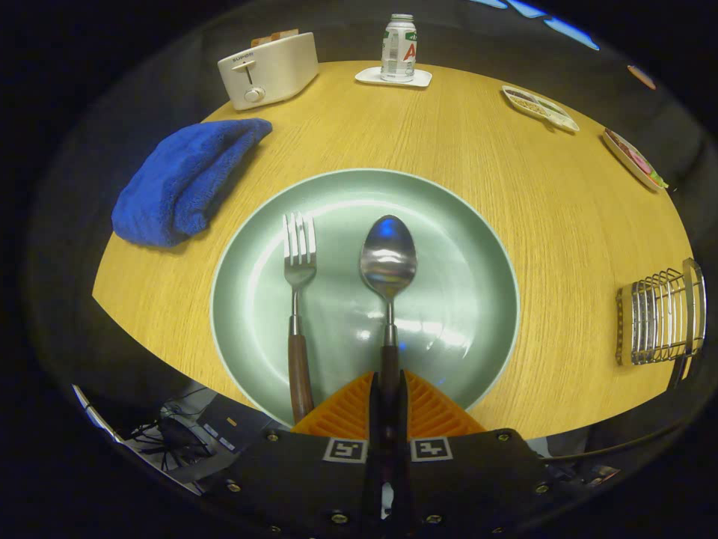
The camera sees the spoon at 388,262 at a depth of 0.156 m.
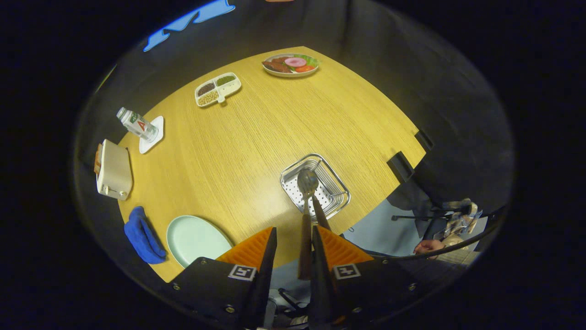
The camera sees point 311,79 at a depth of 0.415 m.
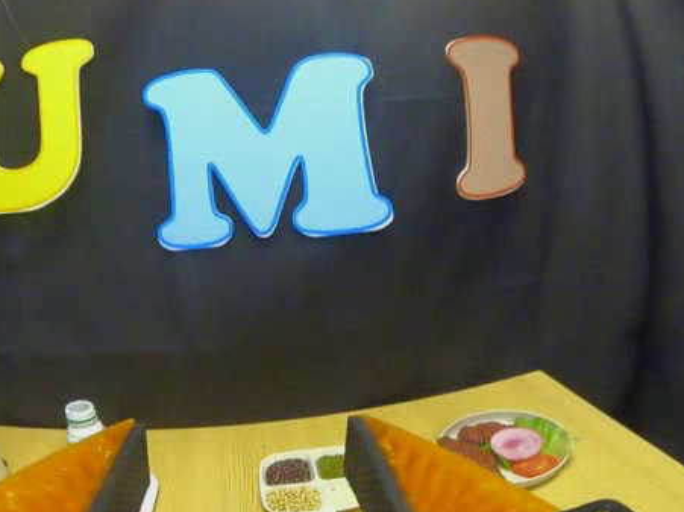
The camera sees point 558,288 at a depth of 0.864 m.
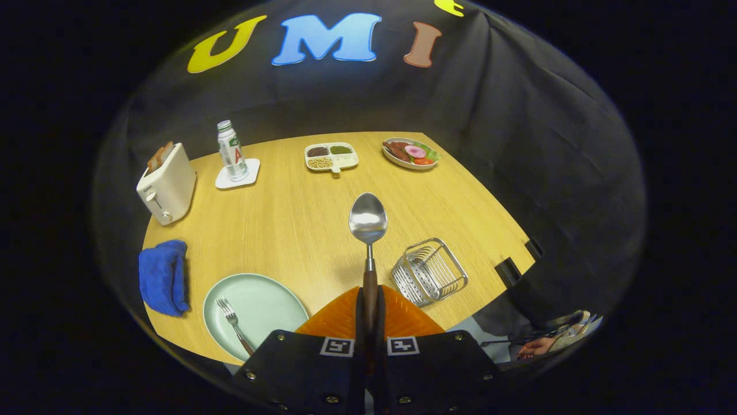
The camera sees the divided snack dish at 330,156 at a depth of 0.544 m.
